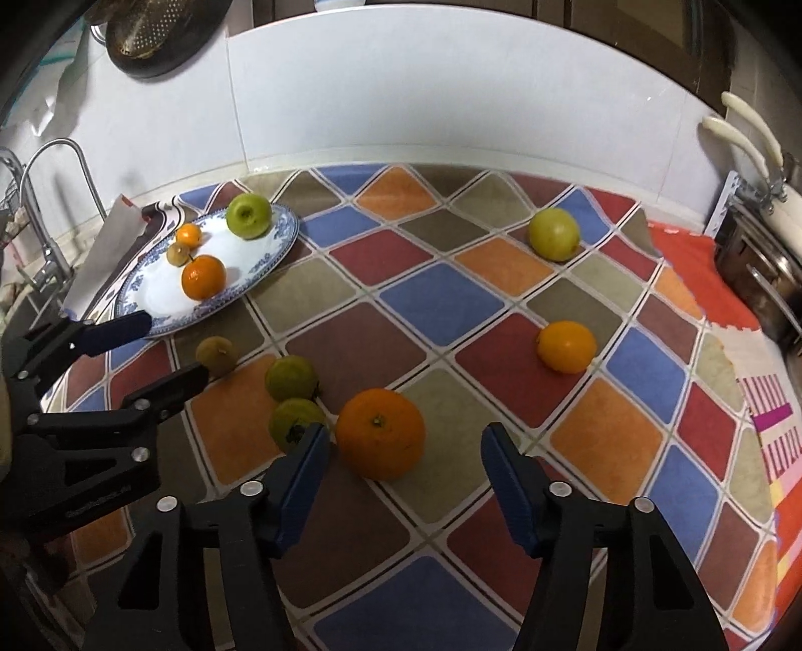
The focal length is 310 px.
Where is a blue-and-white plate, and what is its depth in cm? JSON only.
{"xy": [151, 288], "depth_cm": 24.0}
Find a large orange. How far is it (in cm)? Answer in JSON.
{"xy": [380, 432], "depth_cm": 12.3}
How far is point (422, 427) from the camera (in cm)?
13.3
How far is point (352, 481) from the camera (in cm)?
14.0
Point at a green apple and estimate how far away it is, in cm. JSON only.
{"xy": [249, 216], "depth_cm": 25.7}
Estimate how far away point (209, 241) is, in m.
0.289
